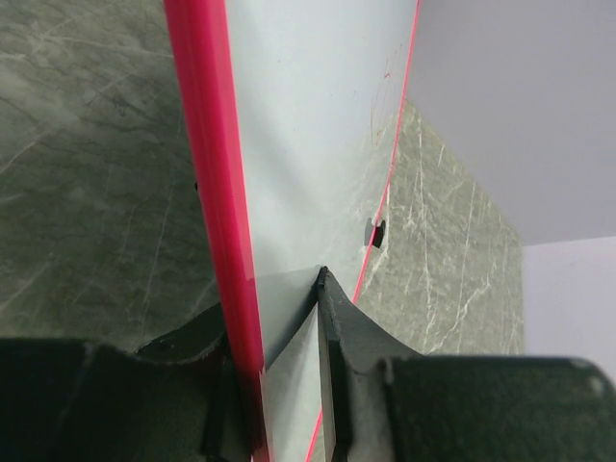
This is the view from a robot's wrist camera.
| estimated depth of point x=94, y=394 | 3.5 cm. |
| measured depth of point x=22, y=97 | 21.1 cm. |
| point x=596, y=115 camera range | 55.5 cm. |
